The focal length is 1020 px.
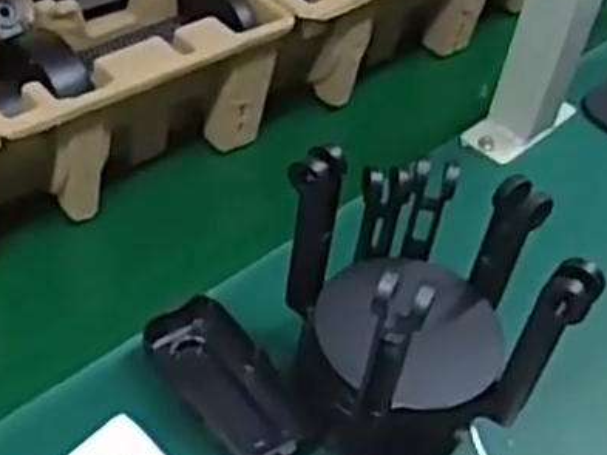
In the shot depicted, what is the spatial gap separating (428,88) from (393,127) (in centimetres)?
5.2

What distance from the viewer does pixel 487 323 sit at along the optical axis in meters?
0.569

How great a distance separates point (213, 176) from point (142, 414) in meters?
0.240

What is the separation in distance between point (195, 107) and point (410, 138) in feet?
0.638

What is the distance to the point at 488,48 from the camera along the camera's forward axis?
33.63 inches

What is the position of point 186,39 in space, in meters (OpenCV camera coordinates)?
(-0.075, -0.120, 0.642)

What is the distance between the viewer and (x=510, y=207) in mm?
530

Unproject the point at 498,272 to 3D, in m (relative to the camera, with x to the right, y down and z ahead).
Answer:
(0.105, 0.024, 0.558)

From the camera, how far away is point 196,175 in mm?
742

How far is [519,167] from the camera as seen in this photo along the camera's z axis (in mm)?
749

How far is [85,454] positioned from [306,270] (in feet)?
0.496

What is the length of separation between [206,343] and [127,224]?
6.45 inches

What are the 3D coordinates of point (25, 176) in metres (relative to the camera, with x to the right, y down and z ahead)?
(-0.170, -0.031, 0.612)

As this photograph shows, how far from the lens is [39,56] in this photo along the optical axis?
0.625 m

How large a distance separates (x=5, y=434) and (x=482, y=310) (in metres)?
0.267

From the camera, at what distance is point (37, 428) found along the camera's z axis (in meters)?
0.542

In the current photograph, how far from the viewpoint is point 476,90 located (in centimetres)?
84.8

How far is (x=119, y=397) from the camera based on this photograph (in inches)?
22.05
